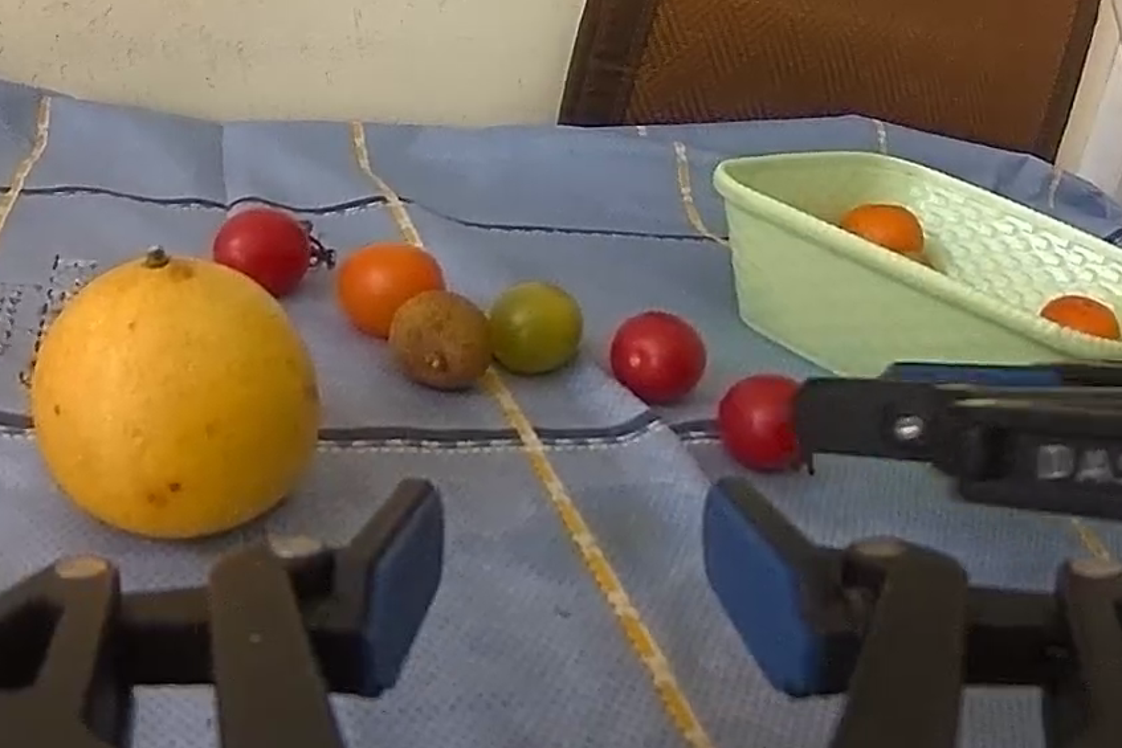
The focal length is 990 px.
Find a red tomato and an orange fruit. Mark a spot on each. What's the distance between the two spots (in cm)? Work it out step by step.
Red tomato: pixel (655, 352), depth ≈ 29.5 cm
Orange fruit: pixel (382, 274), depth ≈ 29.5 cm
Offset in the image plane ≈ 8.5 cm
Depth offset = 29.5 − 29.5 = 0.0 cm
Distance = √(offset in the image plane² + depth offset²) = √(8.5² + 0.0²) = 8.5 cm
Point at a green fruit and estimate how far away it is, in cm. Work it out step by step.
Location: (537, 327)
Edges: (535, 283), (535, 374)
Size in pixels = 374 − 283 = 91 px
Real size ≈ 2.7 cm
Distance = focal length × real size ÷ size in pixels = 990 × 2.7 ÷ 91 = 29.4 cm
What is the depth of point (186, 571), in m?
0.188
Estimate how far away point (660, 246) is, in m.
0.440
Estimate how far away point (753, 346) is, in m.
0.363
